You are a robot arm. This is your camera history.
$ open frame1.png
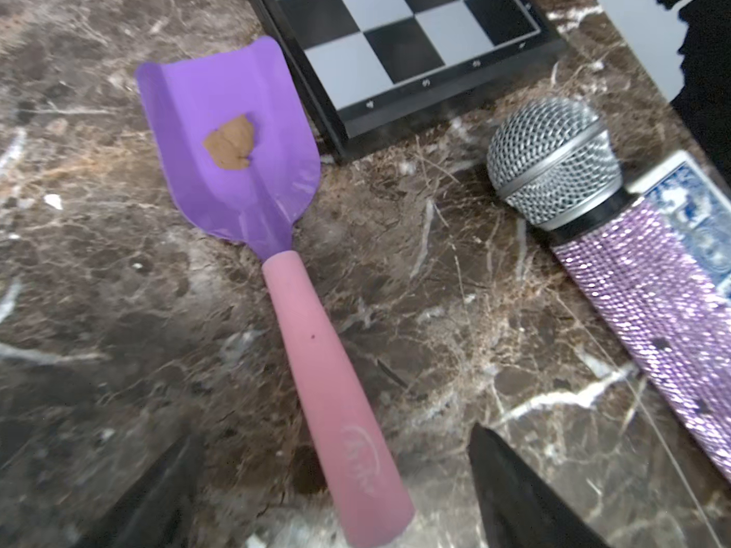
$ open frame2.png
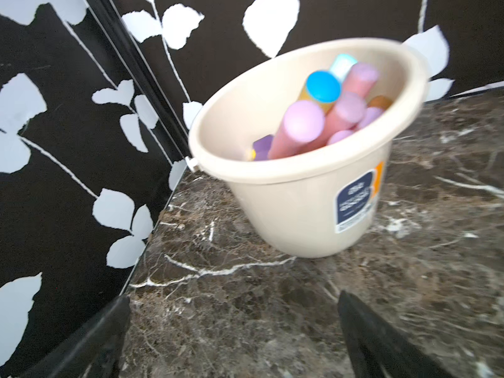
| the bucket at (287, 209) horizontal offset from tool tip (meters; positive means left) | -0.05 |
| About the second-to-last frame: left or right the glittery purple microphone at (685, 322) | right |
